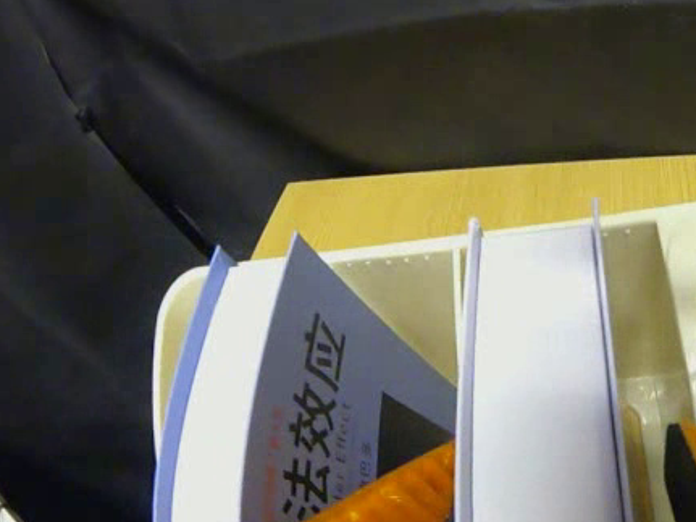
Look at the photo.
Which is the more distant of the leaning grey-covered book at (320, 390) and the surface at (461, 101)? Reply in plain English. -> The farther one is the surface at (461, 101).
What distance is the white book at (548, 469) from the camera at? Reply in plain English. -> Roughly 9.2 cm.
Work out how far the leaning grey-covered book at (320, 390) is from the white book at (548, 469). Reply in plain English. -> roughly 7.4 cm
I want to know how far the surface at (461, 159) is from the camera. Reply in plain English. -> Estimated at 48.5 cm.
I'd like to know the distance between the surface at (459, 68) and the surface at (461, 159). Reply in plain English. -> Close to 11.8 cm.
Give me the depth of the surface at (372, 519). Reply in plain English. -> That's 10.1 cm.
Straight-line distance, the surface at (633, 204) to the surface at (372, 519)? Reply in plain English. -> Around 38.6 cm, point to point.
Tell me which of the surface at (459, 68) and the surface at (570, 322) is more distant from the lens. Reply in plain English. -> I'd go with the surface at (459, 68).
